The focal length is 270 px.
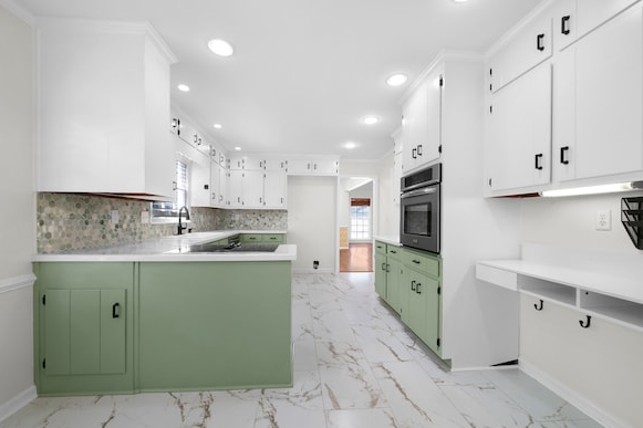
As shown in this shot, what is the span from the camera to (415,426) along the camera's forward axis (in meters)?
1.52

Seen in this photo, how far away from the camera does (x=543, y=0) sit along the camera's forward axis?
1637mm

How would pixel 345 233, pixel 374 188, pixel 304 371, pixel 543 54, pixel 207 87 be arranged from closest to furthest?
pixel 543 54, pixel 304 371, pixel 207 87, pixel 374 188, pixel 345 233

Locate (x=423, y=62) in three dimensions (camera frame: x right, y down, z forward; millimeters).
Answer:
(834, -1246, 2241)

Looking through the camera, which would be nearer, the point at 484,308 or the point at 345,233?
the point at 484,308

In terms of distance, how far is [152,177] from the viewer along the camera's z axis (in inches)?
75.9

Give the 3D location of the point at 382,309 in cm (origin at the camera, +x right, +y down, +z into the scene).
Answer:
(80, 126, 351)

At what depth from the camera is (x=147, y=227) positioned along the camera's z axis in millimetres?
2842

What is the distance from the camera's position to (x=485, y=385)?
192 cm

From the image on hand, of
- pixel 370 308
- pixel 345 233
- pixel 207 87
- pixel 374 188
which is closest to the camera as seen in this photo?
pixel 207 87

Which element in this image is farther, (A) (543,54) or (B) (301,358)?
(B) (301,358)

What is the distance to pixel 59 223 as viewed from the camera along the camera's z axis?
1844mm

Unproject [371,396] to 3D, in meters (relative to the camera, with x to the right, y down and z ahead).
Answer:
(0.33, 1.22, 1.77)

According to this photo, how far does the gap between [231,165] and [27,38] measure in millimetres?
3552

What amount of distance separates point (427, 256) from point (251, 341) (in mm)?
1580

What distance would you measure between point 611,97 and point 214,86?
2848 mm

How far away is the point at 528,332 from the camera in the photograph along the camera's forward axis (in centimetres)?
211

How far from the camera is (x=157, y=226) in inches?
120

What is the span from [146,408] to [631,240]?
2.92 meters

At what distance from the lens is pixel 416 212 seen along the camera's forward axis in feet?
8.32

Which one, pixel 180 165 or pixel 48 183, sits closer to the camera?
pixel 48 183

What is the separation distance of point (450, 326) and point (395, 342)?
65cm

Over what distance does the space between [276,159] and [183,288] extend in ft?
12.9
